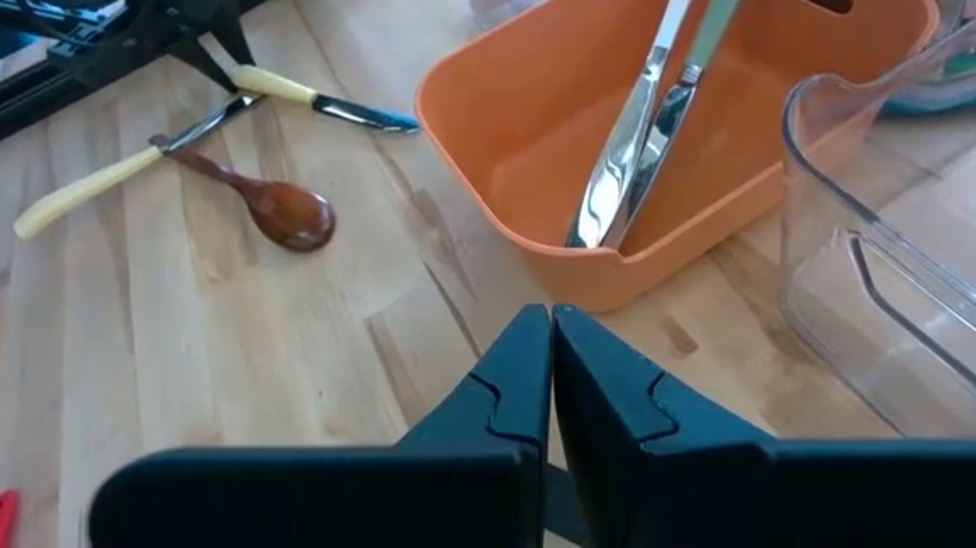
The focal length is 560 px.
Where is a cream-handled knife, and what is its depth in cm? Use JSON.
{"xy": [80, 190], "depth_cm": 42.2}
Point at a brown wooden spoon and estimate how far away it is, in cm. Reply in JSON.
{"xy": [292, 214], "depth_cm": 34.2}
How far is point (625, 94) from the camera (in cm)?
34.0
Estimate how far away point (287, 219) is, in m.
0.340
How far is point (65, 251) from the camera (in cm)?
39.7
